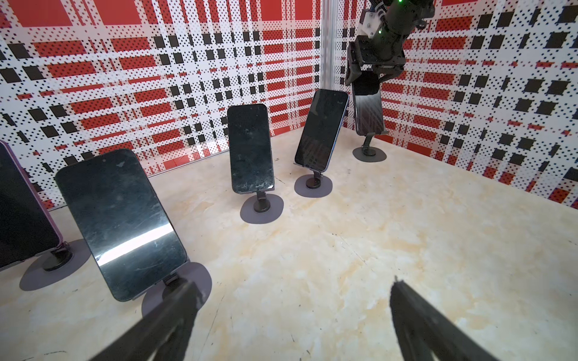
Q: To slide the phone stand at 59,263 toward the centre of the photo, which side of it should I push, left or right?
A: Left.
Q: If a grasp were aimed at the exact centre of this view, on which side of the gripper would the phone stand at 59,263 be, right or left?
A: Left.
